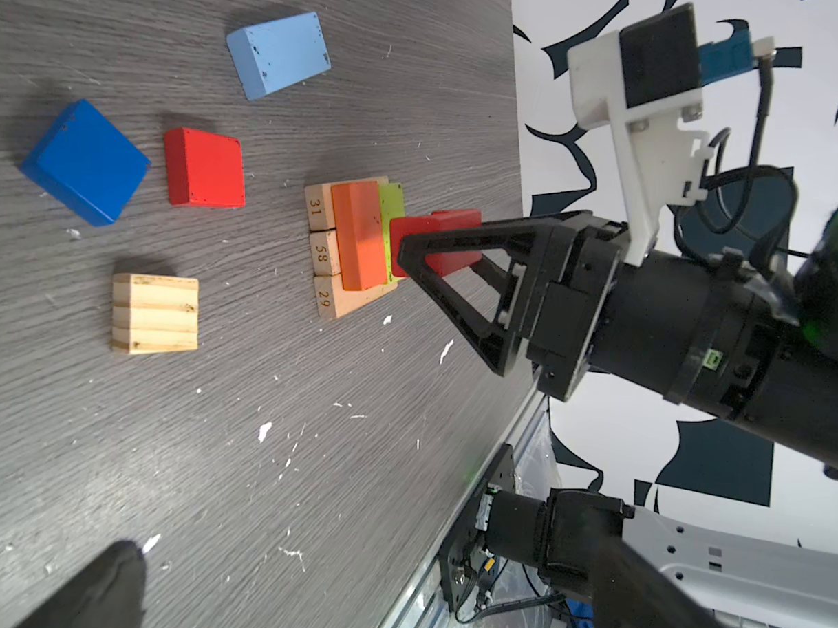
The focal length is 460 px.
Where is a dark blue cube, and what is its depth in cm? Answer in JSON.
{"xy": [84, 160], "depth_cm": 16.0}
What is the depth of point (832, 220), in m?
0.145
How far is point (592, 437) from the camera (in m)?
0.736
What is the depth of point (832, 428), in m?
0.162
